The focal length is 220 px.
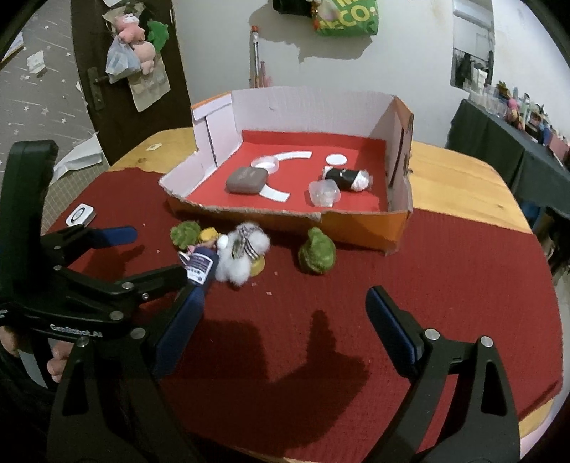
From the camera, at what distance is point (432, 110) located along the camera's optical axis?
0.931 metres

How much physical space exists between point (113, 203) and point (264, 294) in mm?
347

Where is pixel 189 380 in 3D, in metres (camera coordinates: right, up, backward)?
(-0.073, -0.120, -0.129)

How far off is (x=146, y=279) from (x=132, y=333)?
5.8 cm

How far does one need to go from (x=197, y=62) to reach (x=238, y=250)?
63.83 inches

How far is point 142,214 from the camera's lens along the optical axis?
0.920 ft

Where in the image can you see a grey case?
(247, 180)

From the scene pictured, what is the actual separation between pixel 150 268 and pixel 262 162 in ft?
0.722

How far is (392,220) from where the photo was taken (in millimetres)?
162

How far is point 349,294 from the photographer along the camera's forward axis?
6.81 inches

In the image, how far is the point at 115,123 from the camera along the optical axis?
2.790 ft

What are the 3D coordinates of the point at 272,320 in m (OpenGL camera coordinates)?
(-0.009, -0.074, -0.164)

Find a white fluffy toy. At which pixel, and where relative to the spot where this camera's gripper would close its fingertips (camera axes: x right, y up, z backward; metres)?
(242, 255), offset (-0.033, 0.014, -0.042)

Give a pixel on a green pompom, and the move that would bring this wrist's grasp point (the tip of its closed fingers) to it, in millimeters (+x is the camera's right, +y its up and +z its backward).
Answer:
(184, 233), offset (-102, 30, -81)

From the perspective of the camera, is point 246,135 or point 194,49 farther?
point 194,49

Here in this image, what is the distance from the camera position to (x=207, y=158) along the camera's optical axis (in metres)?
0.324

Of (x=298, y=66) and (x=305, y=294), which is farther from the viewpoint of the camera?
(x=298, y=66)

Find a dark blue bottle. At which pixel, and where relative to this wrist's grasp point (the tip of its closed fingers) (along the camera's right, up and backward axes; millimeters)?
(200, 265), offset (-72, 3, -48)

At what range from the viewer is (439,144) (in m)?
1.049

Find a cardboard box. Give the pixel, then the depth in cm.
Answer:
[360, 223], 16.7 cm

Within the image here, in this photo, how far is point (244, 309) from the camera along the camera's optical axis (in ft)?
0.567

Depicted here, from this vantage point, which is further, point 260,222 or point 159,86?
point 159,86
